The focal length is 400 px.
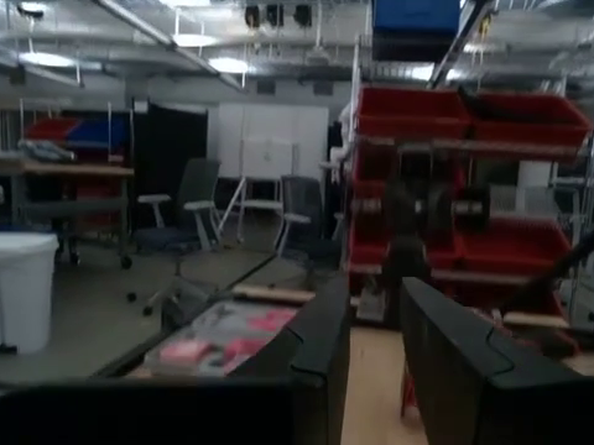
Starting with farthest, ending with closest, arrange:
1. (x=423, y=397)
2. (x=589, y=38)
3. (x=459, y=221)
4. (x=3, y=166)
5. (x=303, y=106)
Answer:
(x=303, y=106), (x=589, y=38), (x=3, y=166), (x=459, y=221), (x=423, y=397)

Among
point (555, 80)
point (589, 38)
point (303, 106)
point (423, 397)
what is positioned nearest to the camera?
point (423, 397)

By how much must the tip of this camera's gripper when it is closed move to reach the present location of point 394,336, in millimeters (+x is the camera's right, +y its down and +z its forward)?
(153, 185, 594)

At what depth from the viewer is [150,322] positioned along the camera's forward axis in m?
2.813

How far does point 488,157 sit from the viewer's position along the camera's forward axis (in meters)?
1.919

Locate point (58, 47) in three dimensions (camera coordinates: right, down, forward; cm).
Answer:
(-303.3, -224.5, 545.0)

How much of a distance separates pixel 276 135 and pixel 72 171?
99.08 inches

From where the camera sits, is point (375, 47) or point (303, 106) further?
point (303, 106)

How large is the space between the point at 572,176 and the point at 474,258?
955mm

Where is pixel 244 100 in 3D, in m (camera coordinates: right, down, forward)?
(-0.679, -1.608, 5.396)

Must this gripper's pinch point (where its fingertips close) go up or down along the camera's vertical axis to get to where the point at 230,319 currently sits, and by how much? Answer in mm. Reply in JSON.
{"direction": "down", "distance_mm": 147}

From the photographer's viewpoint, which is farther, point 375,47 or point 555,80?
point 555,80

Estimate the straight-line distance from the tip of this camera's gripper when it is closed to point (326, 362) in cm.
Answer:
4.8

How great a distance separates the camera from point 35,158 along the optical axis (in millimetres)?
3800

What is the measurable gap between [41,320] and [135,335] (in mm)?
501

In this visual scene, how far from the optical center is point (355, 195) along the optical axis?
6.556 feet

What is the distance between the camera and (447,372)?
0.069 metres

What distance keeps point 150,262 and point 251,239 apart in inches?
52.45

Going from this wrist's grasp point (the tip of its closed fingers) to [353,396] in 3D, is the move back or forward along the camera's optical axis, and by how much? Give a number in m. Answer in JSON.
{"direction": "forward", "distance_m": 0.400}

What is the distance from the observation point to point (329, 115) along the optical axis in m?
5.246

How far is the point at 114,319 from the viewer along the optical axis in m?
2.847

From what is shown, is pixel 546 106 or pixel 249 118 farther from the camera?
pixel 249 118

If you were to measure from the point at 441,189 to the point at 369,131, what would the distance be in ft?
5.047

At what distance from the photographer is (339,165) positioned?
231.4 cm

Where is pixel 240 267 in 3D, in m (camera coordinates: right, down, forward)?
(-0.552, 0.452, 4.089)

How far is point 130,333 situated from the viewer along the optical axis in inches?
103.06

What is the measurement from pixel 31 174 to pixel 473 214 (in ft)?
11.762
